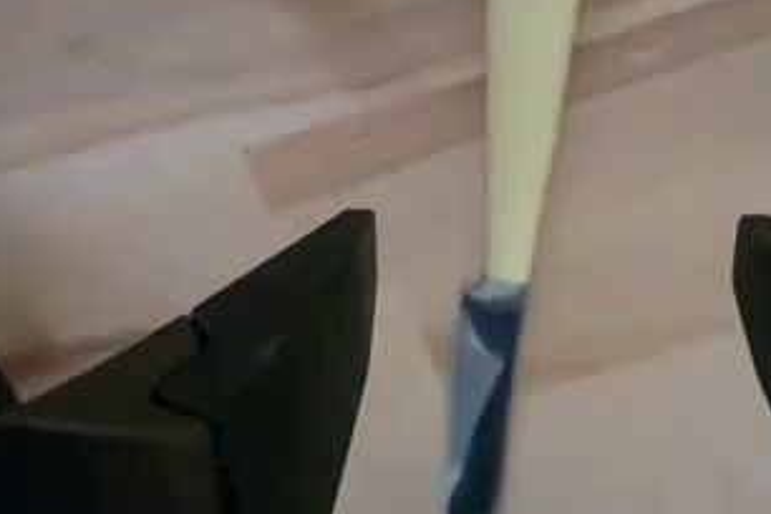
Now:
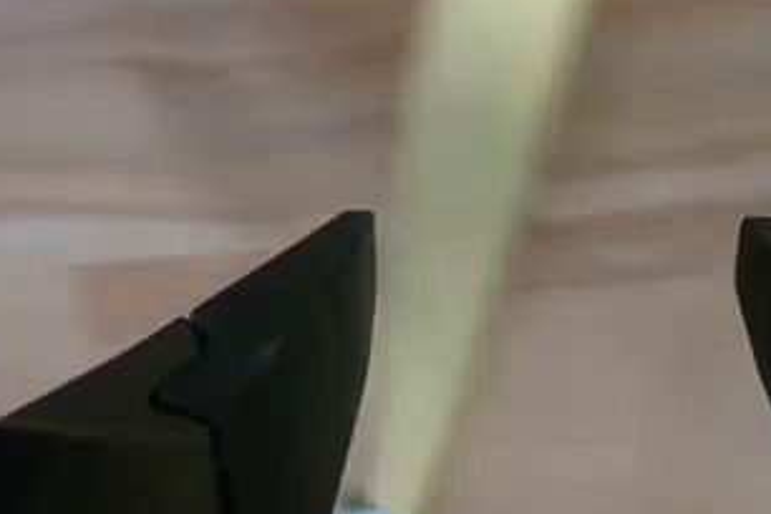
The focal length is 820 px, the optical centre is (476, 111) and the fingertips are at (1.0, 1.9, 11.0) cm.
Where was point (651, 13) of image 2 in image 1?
out of view
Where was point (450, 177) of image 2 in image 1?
[521, 26]
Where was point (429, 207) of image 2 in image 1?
[509, 52]
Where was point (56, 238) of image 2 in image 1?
[234, 126]
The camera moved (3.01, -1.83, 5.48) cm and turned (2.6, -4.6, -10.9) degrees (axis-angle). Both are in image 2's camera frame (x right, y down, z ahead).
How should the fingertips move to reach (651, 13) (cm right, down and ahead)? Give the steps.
In image 1: out of view, so can't triangulate
Depth by eye: about 11.6 cm
Right of the camera = (x - centre x) * depth / focal length = (651 - 476) * 11.6 / 820 = 2.5 cm
Down from the camera = (y - centre y) * depth / focal length = (13 - 111) * 11.6 / 820 = -1.4 cm
From the fingertips = (right, down, depth) - fingertips = (2.5, -1.4, 11.6) - (1.0, 1.9, 11.0) = (1.5, -3.3, 0.6) cm
Would the fingertips close on that exact spot? no
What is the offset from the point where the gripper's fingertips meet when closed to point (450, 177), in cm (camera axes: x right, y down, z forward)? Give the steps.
In image 1: (521, 26)
Lens distortion: small
Corrected for the turn = (521, 26) rotated by (-2.6, 4.6, 10.9) degrees = (599, 79)
Shift in x = 599 - 450 = 149 px
Pixels from centre = 599 - 476 = 123 px
Depth = (focal length * move right - pixels from centre * move ahead) / shift = (820 * 3.01 - 123 * 5.48) / 149 = (2468.2 - 674.04) / 149 = 1794.16 / 149 = 12.0 cm
Right of the camera = (x - centre x) * depth / focal length = (450 - 476) * 12.0 / 820 = -0.4 cm
Down from the camera = (y - centre y) * depth / focal length = (177 - 111) * 12.0 / 820 = 1.0 cm
From the fingertips = (right, down, depth) - fingertips = (-0.4, 1.0, 12.0) - (1.0, 1.9, 11.0) = (-1.4, -0.9, 1.0) cm
Would the fingertips close on that exact spot? maybe
